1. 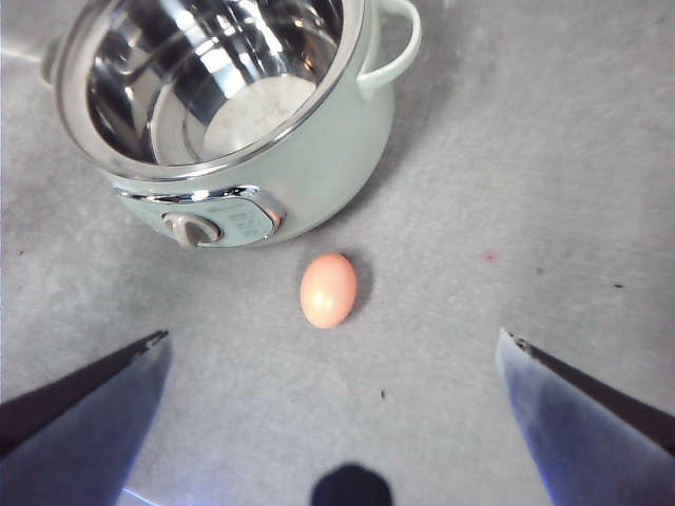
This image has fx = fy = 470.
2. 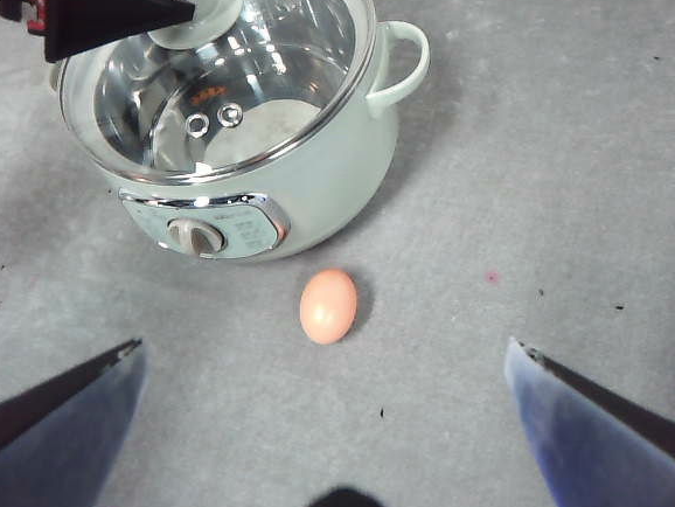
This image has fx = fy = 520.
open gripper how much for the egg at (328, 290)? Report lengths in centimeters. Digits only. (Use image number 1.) 4.3
